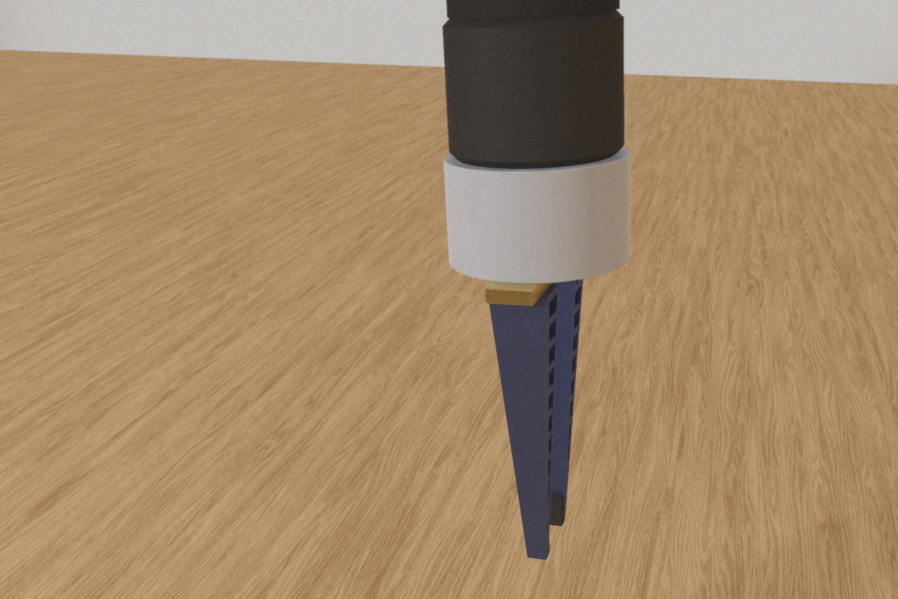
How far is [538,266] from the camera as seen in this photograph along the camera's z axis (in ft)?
1.229

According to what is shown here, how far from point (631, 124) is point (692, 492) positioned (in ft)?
7.024

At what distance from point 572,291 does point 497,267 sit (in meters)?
0.056

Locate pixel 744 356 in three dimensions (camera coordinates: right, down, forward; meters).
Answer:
(0.384, 0.074, 1.342)

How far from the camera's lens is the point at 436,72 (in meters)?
4.141

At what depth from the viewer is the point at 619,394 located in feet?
4.029

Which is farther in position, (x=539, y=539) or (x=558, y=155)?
(x=539, y=539)

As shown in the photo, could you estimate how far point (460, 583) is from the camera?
2.845ft

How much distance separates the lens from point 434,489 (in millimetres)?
1013

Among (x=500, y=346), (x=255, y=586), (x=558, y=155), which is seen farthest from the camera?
(x=255, y=586)

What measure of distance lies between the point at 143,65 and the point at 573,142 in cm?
425.2

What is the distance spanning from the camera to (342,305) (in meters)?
1.519

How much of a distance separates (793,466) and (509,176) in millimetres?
802

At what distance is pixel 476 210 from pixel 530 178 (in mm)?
25

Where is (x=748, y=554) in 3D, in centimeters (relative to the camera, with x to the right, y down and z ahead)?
(26.4, 22.5, 91.1)

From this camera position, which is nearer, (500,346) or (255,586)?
(500,346)

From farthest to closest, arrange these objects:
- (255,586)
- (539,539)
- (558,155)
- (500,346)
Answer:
(255,586), (539,539), (500,346), (558,155)

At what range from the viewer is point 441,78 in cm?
395.8

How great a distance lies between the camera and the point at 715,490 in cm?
101.6

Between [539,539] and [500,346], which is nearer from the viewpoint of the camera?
[500,346]

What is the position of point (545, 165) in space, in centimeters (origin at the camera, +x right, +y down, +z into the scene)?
(3.4, -4.8, 36.8)

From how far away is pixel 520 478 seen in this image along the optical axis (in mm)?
418

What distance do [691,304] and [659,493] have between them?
0.573 meters
